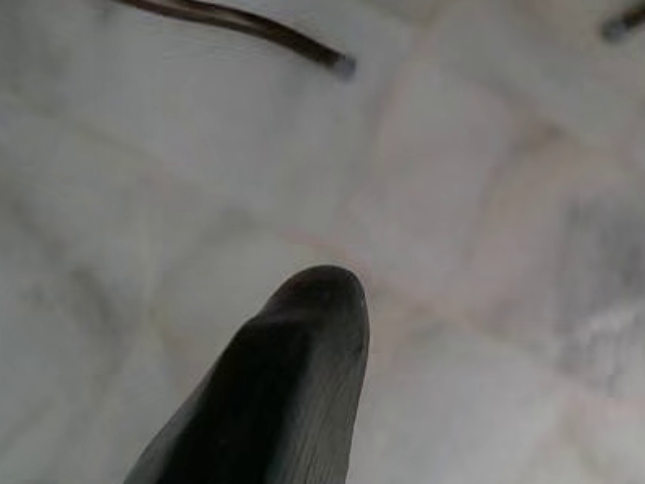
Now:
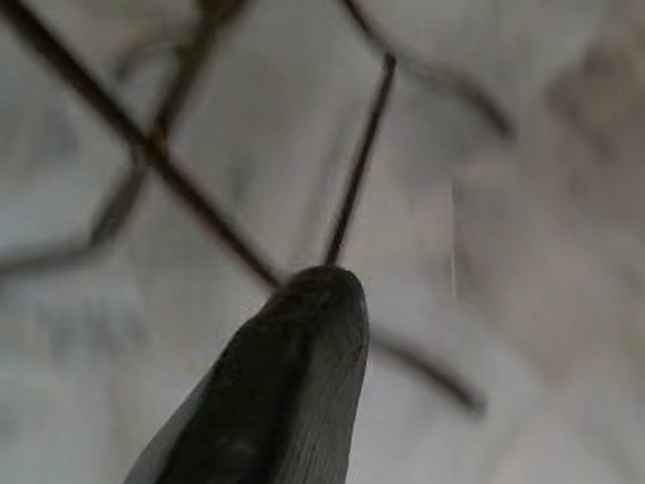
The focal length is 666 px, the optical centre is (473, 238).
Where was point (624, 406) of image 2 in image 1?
[498, 34]
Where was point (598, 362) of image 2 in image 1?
out of view
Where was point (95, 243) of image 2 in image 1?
out of view
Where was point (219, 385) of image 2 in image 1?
on the gripper
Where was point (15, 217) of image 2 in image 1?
out of view
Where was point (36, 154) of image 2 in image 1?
out of view
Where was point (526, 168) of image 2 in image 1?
out of view
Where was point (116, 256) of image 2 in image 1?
out of view
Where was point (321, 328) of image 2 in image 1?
on the gripper
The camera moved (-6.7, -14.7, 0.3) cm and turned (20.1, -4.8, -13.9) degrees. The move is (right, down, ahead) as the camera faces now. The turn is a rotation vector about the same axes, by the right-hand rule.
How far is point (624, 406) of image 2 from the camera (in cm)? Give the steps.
Same point in image 1: (498, 34)
Lens distortion: small
Without the rotation = (498, 34) rotated by (-20.1, 4.8, 13.9) degrees = (571, 289)
Shift in y = 289 - 406 = -117 px
Pixels from centre = 289 - 238 = 51 px
Depth = (focal length · move down - pixels from centre · move ahead) / shift = (666 · (-14.7) - 51 · 0.3) / (-117) = (-9790.2 - 15.3) / (-117) = -9805.5 / (-117) = 83.8 cm
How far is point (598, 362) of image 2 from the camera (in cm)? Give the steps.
Same point in image 1: out of view, so can't triangulate
Estimated depth ≈ 86.0 cm
